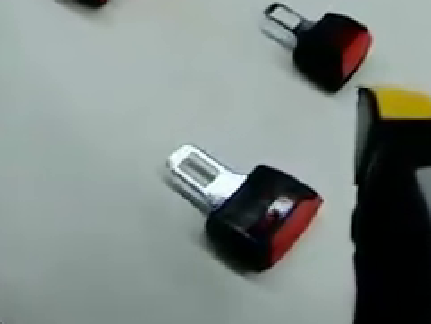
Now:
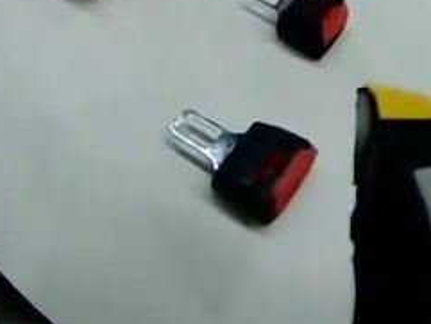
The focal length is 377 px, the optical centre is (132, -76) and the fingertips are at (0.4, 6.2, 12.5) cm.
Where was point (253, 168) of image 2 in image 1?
[252, 216]
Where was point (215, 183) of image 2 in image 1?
[211, 227]
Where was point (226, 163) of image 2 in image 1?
[224, 206]
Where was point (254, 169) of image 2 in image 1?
[254, 216]
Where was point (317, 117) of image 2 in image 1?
[326, 157]
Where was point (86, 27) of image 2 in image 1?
[91, 40]
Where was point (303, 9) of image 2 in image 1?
[323, 36]
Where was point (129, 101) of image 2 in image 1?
[128, 128]
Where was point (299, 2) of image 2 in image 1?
[320, 28]
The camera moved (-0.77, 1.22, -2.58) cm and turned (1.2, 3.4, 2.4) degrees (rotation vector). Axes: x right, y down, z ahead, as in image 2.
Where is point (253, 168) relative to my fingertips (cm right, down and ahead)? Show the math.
Same point in image 1: (252, 216)
Lens distortion: too large to triangulate
Depth by eye ≈ 16.0 cm
Right of the camera ≈ 6.3 cm
Down from the camera ≈ 12.8 cm
From the fingertips = (right, down, depth) − fingertips = (6.3, 12.8, 16.0) − (0.4, 6.2, 12.5) = (5.9, 6.6, 3.5) cm
If I closed now, would that point be between the fingertips? no
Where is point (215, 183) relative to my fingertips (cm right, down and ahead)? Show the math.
Same point in image 1: (211, 227)
Lens distortion: too large to triangulate
Depth by eye ≈ 16.6 cm
Right of the camera ≈ 4.5 cm
Down from the camera ≈ 14.0 cm
From the fingertips = (right, down, depth) − fingertips = (4.5, 14.0, 16.6) − (0.4, 6.2, 12.5) = (4.1, 7.8, 4.1) cm
If I closed now, would that point be between the fingertips? no
